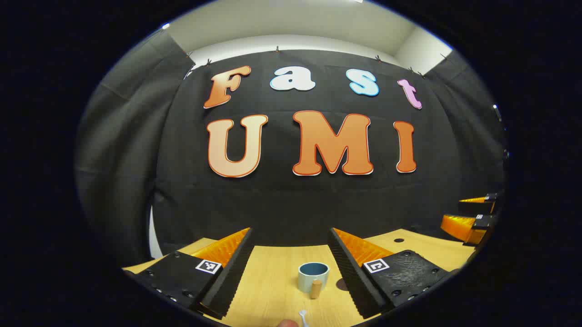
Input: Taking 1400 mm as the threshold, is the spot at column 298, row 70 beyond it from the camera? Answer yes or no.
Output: No
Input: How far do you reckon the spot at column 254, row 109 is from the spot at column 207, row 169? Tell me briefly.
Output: Straight line: 398 mm.
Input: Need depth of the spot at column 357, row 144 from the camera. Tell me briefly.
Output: 613 mm or so.
